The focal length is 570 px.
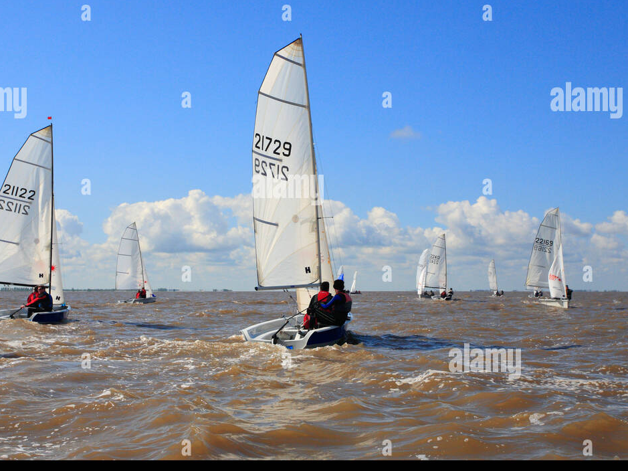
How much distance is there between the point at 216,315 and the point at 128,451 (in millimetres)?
25147

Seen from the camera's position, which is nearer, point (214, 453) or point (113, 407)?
point (214, 453)

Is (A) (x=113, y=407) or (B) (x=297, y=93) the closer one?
(A) (x=113, y=407)

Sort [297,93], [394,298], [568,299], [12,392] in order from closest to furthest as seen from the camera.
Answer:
[12,392] → [297,93] → [568,299] → [394,298]

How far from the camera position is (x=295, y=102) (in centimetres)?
1546

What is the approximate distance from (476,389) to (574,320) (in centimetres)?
2071

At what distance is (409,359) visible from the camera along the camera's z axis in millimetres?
13077

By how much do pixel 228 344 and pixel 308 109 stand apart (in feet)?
22.7

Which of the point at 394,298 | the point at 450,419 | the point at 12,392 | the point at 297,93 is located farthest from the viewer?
the point at 394,298

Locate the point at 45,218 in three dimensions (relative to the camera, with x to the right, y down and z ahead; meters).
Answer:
(-11.05, -0.71, 22.77)

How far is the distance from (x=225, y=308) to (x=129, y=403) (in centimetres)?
3129

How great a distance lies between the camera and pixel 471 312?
35.3m

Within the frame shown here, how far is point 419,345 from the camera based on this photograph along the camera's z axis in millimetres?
16325

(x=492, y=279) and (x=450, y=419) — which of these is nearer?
(x=450, y=419)

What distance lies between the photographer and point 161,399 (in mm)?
8613

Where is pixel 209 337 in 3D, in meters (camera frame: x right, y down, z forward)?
(-3.43, 3.33, 18.49)

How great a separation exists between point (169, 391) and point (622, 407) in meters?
6.95

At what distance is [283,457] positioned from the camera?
595 centimetres

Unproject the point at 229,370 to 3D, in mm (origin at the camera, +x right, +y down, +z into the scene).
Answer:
(-1725, 2737, 11529)

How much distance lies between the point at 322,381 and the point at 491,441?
4.32 meters

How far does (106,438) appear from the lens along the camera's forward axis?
6.55 m

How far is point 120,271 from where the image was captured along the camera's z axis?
44.1m
